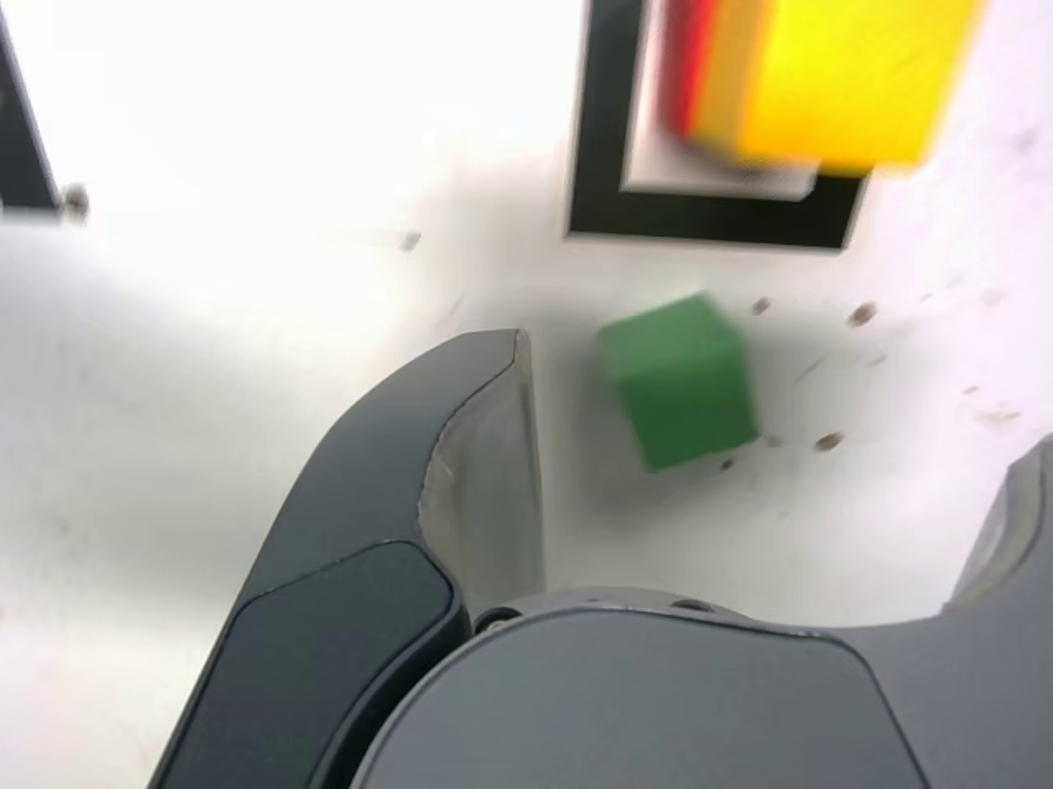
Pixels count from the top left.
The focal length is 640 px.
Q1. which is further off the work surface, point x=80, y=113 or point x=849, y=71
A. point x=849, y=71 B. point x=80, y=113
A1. A

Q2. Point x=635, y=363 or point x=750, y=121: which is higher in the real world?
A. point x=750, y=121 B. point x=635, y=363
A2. A

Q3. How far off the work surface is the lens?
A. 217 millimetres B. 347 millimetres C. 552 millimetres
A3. A

